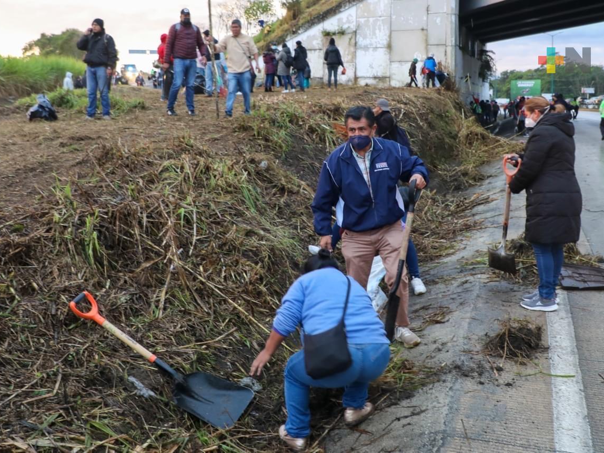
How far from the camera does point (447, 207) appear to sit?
32.0 feet

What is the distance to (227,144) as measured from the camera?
8.19m

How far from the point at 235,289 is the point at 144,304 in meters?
0.85

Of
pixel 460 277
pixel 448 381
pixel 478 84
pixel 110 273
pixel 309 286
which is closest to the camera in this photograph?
pixel 309 286

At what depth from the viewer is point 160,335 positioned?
15.1ft

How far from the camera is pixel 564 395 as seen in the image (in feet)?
12.8

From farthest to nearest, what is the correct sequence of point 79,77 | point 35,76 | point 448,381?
point 79,77, point 35,76, point 448,381

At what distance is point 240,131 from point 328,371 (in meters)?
6.11

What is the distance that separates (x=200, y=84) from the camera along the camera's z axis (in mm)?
16968

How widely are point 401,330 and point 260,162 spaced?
3688mm

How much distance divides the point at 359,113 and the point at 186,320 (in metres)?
2.14

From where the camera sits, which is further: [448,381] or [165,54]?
[165,54]

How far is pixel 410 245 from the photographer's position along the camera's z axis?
5877 millimetres

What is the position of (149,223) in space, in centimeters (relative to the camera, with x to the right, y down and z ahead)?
(-142, -2, 558)

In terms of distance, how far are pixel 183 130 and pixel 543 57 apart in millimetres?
58324

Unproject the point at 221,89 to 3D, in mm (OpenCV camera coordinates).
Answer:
(-2246, -3819, 16691)

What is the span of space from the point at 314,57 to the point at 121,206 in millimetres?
22414

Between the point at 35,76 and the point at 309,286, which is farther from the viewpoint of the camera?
the point at 35,76

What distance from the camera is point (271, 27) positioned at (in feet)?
101

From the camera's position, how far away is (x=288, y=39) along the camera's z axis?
27435 mm

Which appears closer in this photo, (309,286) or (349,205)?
(309,286)

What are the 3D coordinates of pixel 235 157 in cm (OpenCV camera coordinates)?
(-84, -87, 760)

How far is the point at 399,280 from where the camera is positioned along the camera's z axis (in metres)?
4.58
